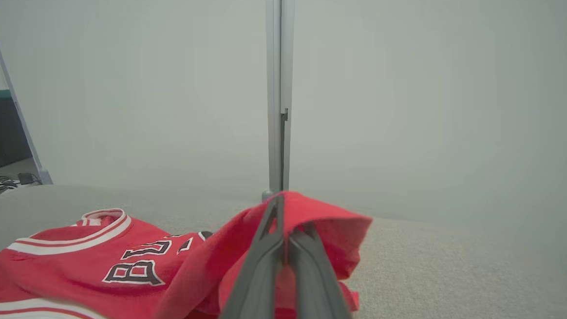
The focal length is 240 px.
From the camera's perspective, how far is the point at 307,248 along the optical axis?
6.9 centimetres

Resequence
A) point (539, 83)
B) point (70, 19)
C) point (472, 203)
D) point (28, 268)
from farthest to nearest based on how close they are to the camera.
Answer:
1. point (70, 19)
2. point (472, 203)
3. point (539, 83)
4. point (28, 268)

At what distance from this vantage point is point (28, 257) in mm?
231

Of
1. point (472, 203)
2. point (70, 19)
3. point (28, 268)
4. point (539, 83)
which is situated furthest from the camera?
point (70, 19)

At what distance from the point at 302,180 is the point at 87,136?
2.598 feet

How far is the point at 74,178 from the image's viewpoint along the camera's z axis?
3.066 feet

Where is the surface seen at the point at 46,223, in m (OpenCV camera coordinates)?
(-0.380, 0.101, 0.360)

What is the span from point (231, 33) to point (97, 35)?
439mm

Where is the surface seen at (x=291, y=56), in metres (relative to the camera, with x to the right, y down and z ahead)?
(0.020, -0.270, 0.651)

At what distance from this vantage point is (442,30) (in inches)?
22.11

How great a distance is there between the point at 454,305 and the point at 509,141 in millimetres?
554

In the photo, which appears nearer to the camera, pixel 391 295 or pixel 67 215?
pixel 391 295

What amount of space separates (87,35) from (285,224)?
990mm

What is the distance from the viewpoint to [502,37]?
538 mm

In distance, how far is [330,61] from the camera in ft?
2.074

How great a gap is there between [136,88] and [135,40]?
0.138 metres

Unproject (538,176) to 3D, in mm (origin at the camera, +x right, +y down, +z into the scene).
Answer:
(658, 41, 592)

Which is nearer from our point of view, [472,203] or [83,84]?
[472,203]

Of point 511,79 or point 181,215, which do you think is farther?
point 511,79

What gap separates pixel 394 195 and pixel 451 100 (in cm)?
28.2

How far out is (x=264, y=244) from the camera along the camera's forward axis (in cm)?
7.2

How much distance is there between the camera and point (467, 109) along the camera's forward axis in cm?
59.2

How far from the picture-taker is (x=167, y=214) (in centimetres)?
39.7
